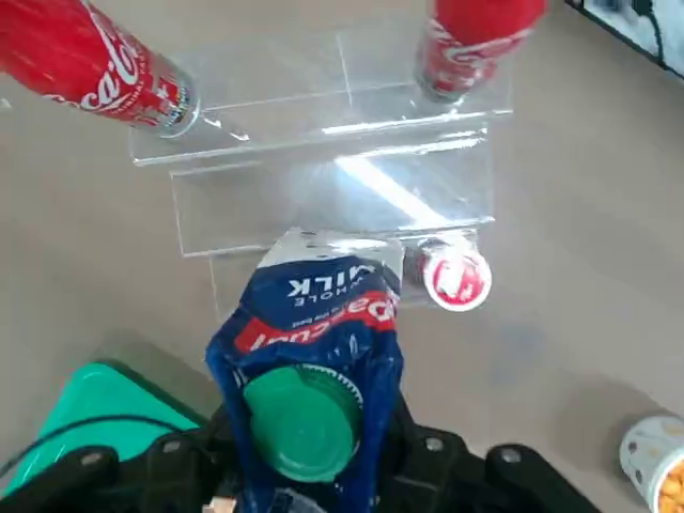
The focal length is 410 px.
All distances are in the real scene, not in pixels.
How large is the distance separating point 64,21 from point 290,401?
20.2cm

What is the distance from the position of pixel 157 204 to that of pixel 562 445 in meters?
0.549

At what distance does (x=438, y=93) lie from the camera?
27.2 cm

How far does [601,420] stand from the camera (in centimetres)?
47.6

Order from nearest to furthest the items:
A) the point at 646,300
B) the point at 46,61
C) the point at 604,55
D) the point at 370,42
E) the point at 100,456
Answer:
the point at 100,456 → the point at 46,61 → the point at 370,42 → the point at 604,55 → the point at 646,300

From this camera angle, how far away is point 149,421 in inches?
19.74

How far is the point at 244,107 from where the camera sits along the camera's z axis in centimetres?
30.7

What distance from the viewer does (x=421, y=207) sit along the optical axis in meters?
0.453

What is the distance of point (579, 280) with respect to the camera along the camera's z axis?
0.454 meters

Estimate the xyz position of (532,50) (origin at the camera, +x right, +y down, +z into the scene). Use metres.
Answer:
(0.193, -0.217, 0.422)

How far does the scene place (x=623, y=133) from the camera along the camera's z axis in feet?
1.405

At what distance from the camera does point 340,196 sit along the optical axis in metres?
0.457

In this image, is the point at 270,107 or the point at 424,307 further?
the point at 424,307

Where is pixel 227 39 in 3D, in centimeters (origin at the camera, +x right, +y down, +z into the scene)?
(-12.6, -23.7, 43.8)

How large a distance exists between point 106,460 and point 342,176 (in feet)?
1.283

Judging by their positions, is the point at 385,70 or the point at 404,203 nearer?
the point at 385,70

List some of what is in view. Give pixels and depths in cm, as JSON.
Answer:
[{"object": "milk carton", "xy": [315, 320], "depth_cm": 10.8}]

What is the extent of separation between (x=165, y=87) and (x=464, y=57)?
0.182 m
